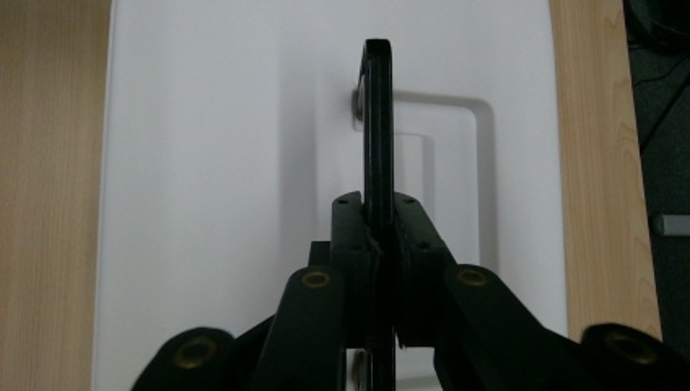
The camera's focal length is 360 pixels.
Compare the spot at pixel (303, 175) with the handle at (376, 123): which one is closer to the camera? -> the handle at (376, 123)
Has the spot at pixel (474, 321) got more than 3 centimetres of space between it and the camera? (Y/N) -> Y
